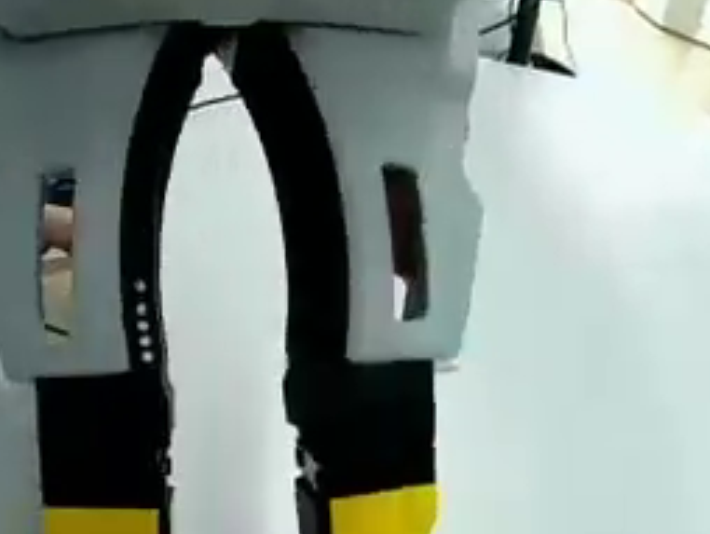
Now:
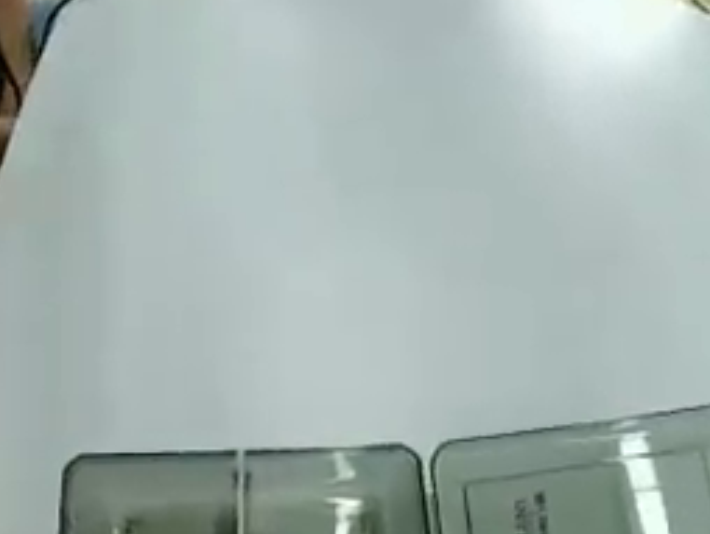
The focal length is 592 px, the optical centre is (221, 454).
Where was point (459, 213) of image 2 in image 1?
[521, 378]
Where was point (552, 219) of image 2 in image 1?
[598, 381]
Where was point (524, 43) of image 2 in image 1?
[580, 193]
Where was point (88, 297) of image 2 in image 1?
[208, 441]
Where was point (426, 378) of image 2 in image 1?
[488, 530]
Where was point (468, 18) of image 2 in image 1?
[531, 166]
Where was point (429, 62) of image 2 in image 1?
[498, 219]
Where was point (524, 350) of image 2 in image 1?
[568, 505]
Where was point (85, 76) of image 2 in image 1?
[192, 211]
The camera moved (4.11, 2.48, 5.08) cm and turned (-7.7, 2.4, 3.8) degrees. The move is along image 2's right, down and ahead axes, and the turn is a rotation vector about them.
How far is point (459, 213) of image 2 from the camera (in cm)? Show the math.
Match in image 1: (521, 378)
Lens distortion: too large to triangulate
Depth by eye ≈ 27.9 cm
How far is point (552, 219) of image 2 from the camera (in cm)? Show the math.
Match in image 1: (598, 381)
Lens distortion: too large to triangulate
Depth by eye ≈ 27.7 cm
